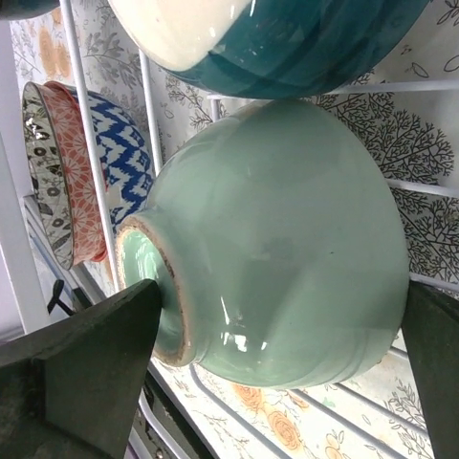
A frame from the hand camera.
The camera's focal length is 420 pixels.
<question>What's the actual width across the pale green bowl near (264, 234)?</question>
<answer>That'd be about 79 mm.</answer>
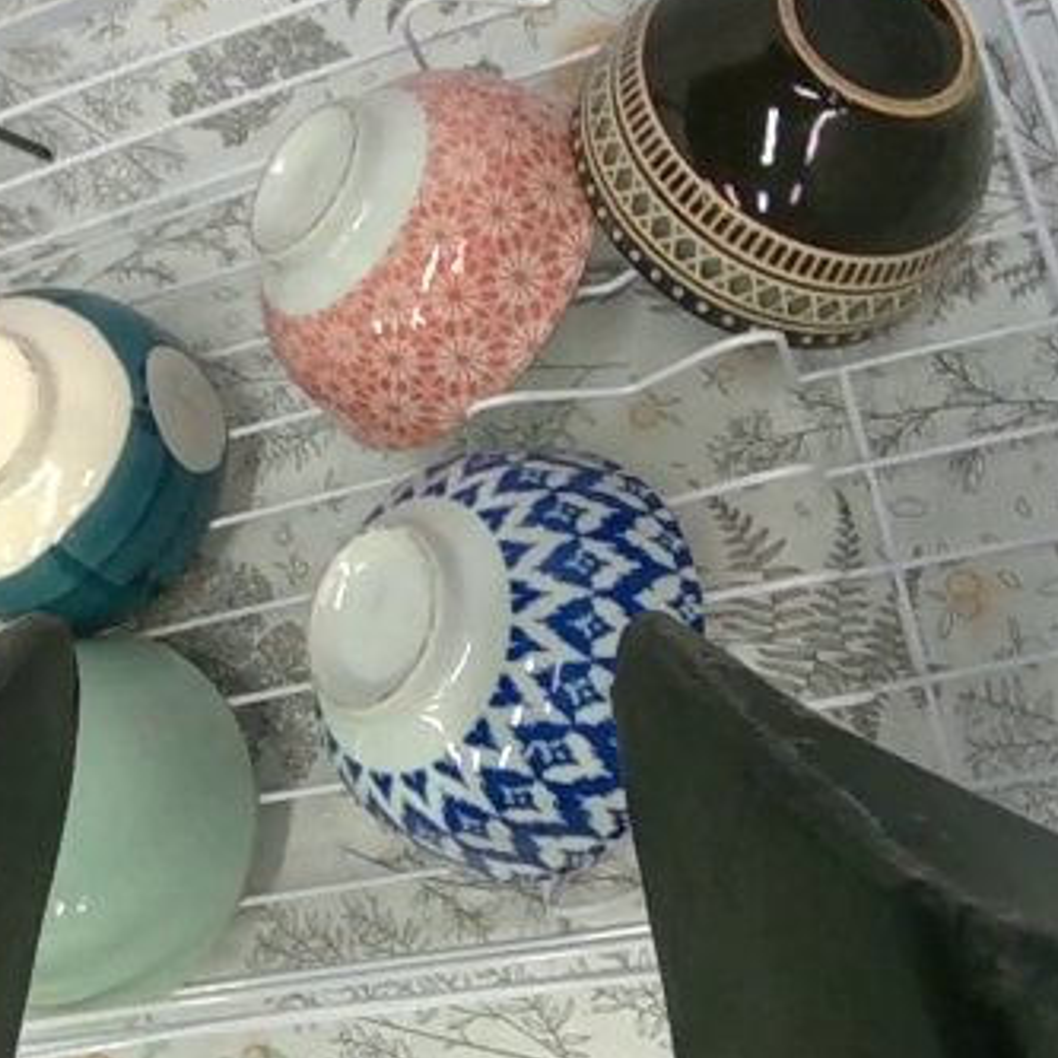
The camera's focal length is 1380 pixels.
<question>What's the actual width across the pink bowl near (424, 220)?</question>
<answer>That'd be about 92 mm.</answer>
